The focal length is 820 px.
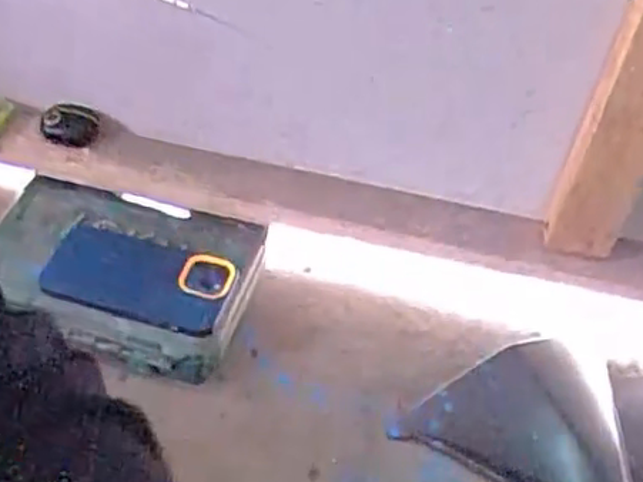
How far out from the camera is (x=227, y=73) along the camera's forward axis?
0.774 meters

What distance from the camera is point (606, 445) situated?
0.726 metres

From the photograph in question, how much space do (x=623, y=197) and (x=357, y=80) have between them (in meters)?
0.248

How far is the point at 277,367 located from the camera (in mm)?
763

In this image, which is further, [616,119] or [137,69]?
[137,69]

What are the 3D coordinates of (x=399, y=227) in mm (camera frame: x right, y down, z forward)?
(73, -12, 765)

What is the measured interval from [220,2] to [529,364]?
417 millimetres

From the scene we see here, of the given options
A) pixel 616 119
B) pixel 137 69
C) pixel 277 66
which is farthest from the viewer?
pixel 137 69

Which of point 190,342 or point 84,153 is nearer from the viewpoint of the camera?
point 190,342

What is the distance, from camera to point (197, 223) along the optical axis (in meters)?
0.814

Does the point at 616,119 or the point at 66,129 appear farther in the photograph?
the point at 66,129

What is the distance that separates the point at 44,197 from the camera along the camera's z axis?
855 mm

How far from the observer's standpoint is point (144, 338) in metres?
0.724

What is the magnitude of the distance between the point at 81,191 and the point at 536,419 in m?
0.495

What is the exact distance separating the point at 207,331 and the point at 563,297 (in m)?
0.333

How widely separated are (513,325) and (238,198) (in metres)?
0.303

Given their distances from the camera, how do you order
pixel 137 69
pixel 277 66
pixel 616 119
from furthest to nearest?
pixel 137 69, pixel 277 66, pixel 616 119

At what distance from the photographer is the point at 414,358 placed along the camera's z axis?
2.660ft

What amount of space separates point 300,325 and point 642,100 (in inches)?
14.49

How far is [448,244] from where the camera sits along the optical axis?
757 mm

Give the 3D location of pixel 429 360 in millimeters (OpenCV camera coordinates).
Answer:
(107, 118, 813)

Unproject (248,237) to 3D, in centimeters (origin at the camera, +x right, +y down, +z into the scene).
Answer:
(-7.1, -0.3, 80.0)

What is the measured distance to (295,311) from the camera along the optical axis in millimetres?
816
